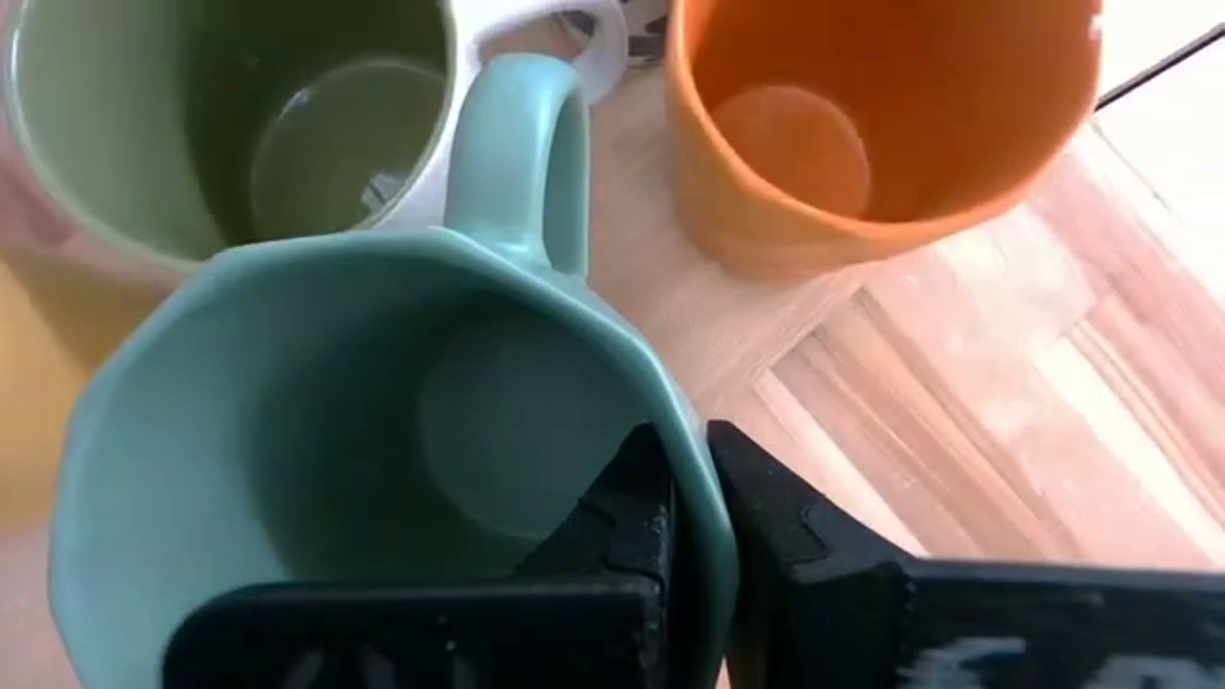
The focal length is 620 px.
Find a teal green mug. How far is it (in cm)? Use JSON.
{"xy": [355, 420], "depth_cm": 12.4}
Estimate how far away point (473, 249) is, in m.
0.076
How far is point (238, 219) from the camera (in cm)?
19.9
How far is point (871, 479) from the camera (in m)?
0.258
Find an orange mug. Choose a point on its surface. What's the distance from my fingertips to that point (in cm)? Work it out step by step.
Where the fingertips would meet: pixel (685, 449), depth ≈ 10.9 cm
Orange mug: pixel (877, 115), depth ≈ 19.8 cm
Forward = object depth − fingertip depth = 19.8 − 10.9 = 8.9 cm
Right of the fingertips ≈ 7.0 cm
Down from the fingertips ≈ -9.2 cm
Total distance = √(forward² + right² + down²) = √(8.9² + 7.0² + (-9.2)²) = 14.6 cm
